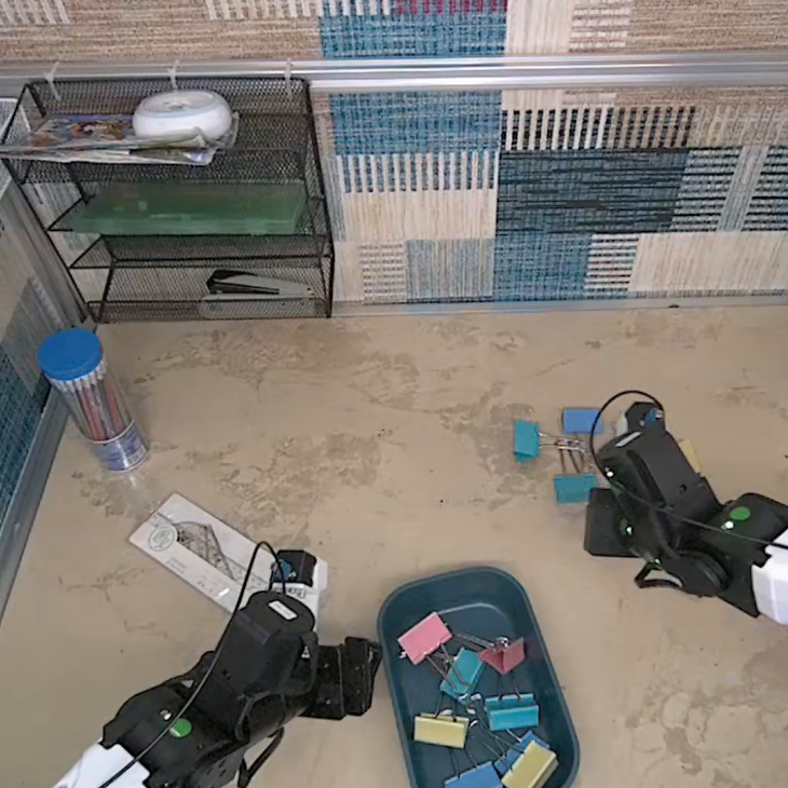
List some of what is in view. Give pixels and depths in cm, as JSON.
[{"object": "teal binder clip front", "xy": [462, 676], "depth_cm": 85.9}, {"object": "teal binder clip", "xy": [506, 711], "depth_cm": 84.1}, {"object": "yellow binder clip front", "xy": [527, 777], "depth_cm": 78.7}, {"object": "yellow binder clip", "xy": [445, 728], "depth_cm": 82.6}, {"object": "teal plastic storage box", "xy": [485, 725], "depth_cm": 84.4}, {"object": "white ruler package", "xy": [215, 554], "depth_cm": 97.5}]
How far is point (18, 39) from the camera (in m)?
0.93
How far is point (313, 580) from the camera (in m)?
0.76
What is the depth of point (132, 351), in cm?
119.3
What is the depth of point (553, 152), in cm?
107.4
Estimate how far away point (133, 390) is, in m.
1.15
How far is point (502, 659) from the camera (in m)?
0.84
